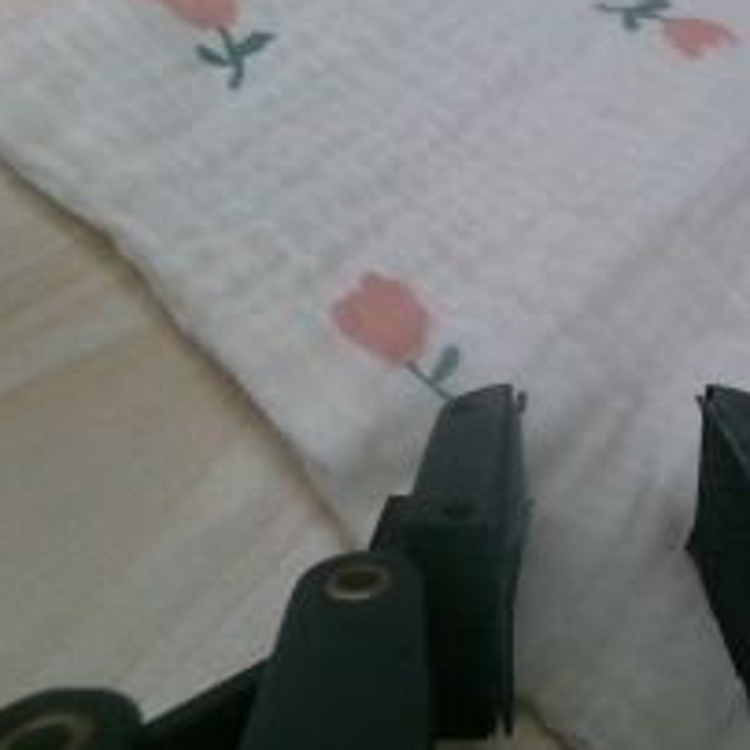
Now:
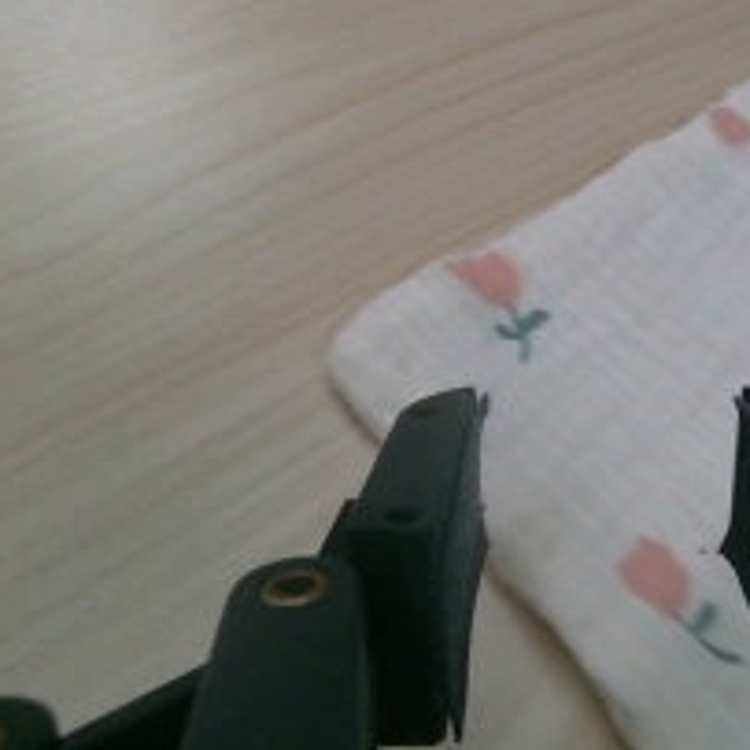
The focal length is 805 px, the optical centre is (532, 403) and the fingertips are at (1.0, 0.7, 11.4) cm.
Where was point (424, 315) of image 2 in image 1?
[92, 32]
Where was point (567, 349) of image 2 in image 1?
[292, 72]
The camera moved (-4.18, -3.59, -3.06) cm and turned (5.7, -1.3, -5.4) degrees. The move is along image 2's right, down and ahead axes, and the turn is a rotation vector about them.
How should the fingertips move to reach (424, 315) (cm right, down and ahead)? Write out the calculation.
Match in image 1: (92, 32)
Lens distortion: small
Corrected for the turn = (92, 32) rotated by (-5.7, 1.3, 5.4) degrees = (164, 92)
Disparity in x = 164 - 424 = -260 px
Pixels from centre = 164 - 532 = -368 px
Depth = (focal length · move right - pixels from centre · move ahead) / disparity = (805 · (-4.18) - (-368) · (-3.06)) / (-260) = (-3364.9 - 1126.08) / (-260) = -4490.98 / (-260) = 17.3 cm
Right of the camera = (x - centre x) · depth / focal length = (424 - 532) · 17.3 / 805 = -2.3 cm
Down from the camera = (y - centre y) · depth / focal length = (315 - 403) · 17.3 / 805 = -1.9 cm
From the fingertips = (right, down, depth) - fingertips = (-2.3, -1.9, 17.3) - (1.0, 0.7, 11.4) = (-3.3, -2.6, 5.9) cm
Would closing now pinch that exact spot? no
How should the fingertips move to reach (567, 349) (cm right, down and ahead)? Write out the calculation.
Match in image 1: (292, 72)
Lens distortion: small
Corrected for the turn = (292, 72) rotated by (-5.7, 1.3, 5.4) degrees = (347, 145)
Disparity in x = 347 - 567 = -220 px
Pixels from centre = 347 - 532 = -185 px
Depth = (focal length · move right - pixels from centre · move ahead) / disparity = (805 · (-4.18) - (-185) · (-3.06)) / (-220) = (-3364.9 - 566.1) / (-220) = -3931 / (-220) = 17.9 cm
Right of the camera = (x - centre x) · depth / focal length = (567 - 532) · 17.9 / 805 = 0.8 cm
Down from the camera = (y - centre y) · depth / focal length = (349 - 403) · 17.9 / 805 = -1.2 cm
From the fingertips = (right, down, depth) - fingertips = (0.8, -1.2, 17.9) - (1.0, 0.7, 11.4) = (-0.2, -1.9, 6.5) cm
Would closing now pinch that exact spot? no
